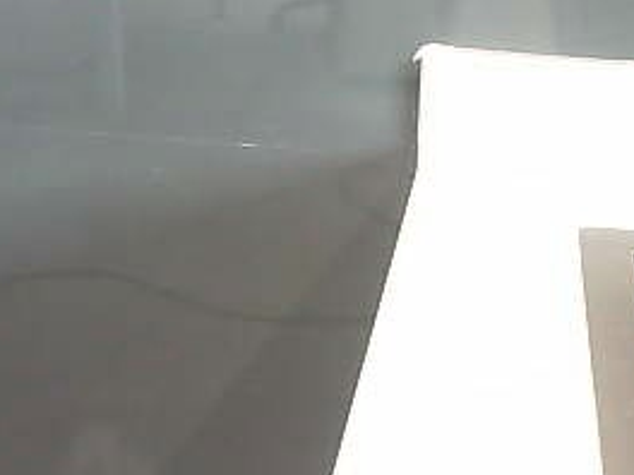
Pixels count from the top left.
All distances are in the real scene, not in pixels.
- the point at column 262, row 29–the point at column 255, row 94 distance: 0.038 metres.
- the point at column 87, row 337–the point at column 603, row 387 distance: 0.424 metres.
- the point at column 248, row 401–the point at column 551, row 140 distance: 0.258 metres.
